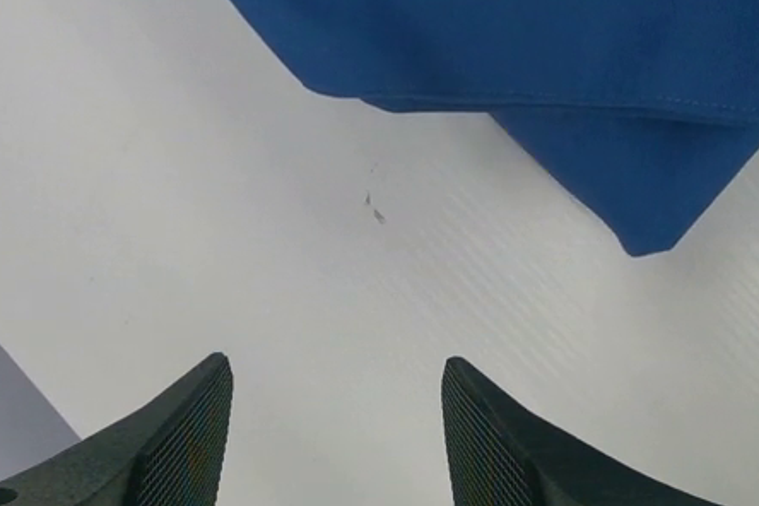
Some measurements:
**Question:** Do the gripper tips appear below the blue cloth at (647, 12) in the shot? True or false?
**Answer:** True.

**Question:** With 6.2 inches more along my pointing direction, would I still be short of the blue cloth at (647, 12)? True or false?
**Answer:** False.

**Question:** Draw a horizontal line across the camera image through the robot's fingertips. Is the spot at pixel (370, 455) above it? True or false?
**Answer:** False.

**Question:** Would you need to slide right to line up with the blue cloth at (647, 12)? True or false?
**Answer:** True.

